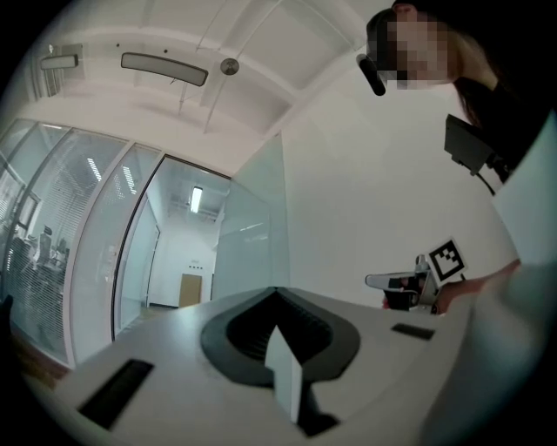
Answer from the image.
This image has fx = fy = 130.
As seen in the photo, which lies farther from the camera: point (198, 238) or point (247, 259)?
Point (198, 238).
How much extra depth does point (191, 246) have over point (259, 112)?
~2.13 metres.
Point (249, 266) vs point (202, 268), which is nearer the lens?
Point (249, 266).
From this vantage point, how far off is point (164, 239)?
~3.56 metres.
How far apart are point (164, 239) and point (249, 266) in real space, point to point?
~4.51 metres.
